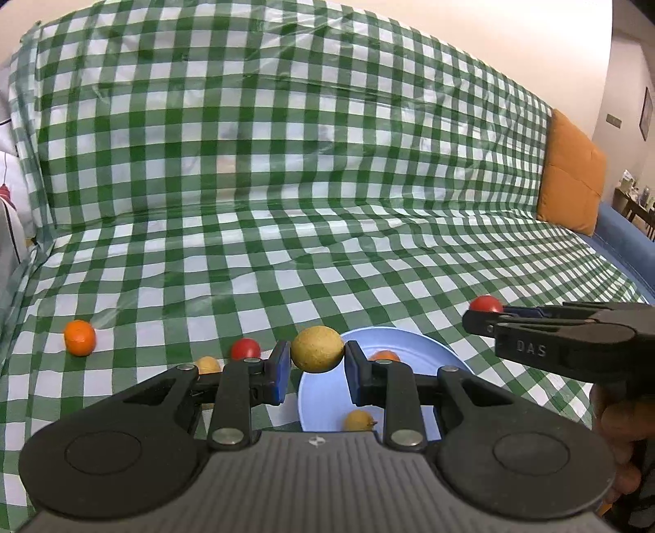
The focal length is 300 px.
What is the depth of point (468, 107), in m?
0.626
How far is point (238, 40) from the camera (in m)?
0.392
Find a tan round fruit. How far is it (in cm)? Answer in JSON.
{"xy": [317, 348], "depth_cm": 14.1}
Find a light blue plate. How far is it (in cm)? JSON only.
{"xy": [324, 397], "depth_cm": 27.8}
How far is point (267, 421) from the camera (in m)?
0.256
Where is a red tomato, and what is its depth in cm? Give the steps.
Position in the image: (244, 348)
Endpoints: (230, 350), (260, 347)
Size in pixels = sqrt((260 - 230)^2 + (350 - 347)^2) = 30 px
Real size ≈ 3.1 cm
Distance from the camera = focal length * real size / size in pixels = 300 * 3.1 / 30 = 31.0 cm
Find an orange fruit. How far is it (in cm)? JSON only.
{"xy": [78, 332], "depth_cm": 24.1}
